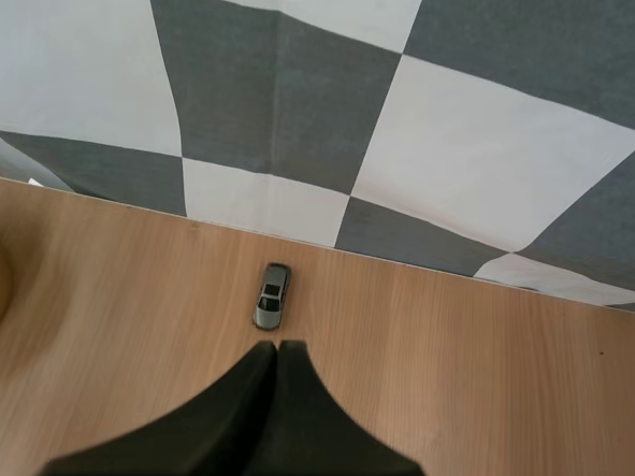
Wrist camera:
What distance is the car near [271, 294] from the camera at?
around 396 mm
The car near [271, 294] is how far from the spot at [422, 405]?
around 181 mm
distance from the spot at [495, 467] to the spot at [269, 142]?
around 363 mm
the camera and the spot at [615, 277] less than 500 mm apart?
yes
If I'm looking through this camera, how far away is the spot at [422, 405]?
around 396 mm
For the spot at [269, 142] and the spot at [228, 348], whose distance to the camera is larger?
the spot at [228, 348]
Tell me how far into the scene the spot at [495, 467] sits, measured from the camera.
around 383 mm
